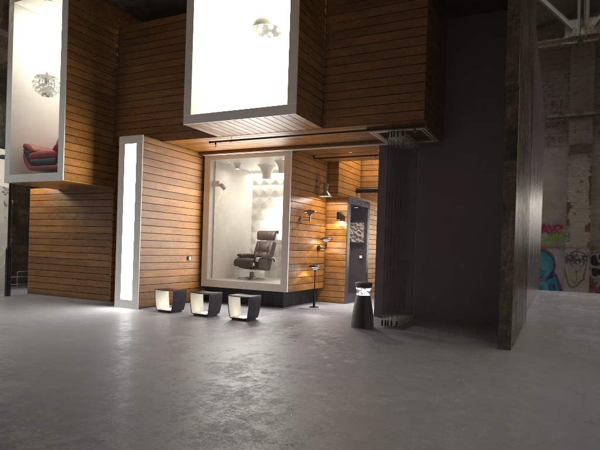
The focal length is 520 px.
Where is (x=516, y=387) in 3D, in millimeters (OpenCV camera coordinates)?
(1922, 1208, 4608)

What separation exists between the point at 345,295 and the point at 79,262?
5.54 meters

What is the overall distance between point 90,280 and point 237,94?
15.4ft

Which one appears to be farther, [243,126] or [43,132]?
[43,132]

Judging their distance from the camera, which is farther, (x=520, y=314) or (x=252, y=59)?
(x=252, y=59)

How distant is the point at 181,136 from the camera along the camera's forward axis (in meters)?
9.39

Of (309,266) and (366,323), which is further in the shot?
(309,266)

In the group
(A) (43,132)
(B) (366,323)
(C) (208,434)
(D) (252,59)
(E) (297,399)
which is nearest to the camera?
(C) (208,434)

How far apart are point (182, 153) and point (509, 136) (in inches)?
243

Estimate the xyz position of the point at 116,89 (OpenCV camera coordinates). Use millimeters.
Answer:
(-3579, -3149, 10113)

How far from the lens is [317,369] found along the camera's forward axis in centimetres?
504

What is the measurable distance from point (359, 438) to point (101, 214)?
334 inches

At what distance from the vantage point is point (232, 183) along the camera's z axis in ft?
37.4

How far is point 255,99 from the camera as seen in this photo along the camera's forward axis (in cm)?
963

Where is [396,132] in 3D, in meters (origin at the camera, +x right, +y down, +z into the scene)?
(1.53, -1.89, 8.25)

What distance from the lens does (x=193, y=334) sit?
6.79 metres

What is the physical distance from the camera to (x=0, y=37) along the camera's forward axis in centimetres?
1007

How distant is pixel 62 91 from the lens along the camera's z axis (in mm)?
9118

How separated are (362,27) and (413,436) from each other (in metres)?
6.47

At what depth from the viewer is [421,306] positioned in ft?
29.0

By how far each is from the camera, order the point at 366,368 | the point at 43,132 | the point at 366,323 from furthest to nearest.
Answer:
the point at 43,132
the point at 366,323
the point at 366,368

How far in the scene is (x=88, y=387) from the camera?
13.7 ft

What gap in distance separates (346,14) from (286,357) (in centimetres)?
544
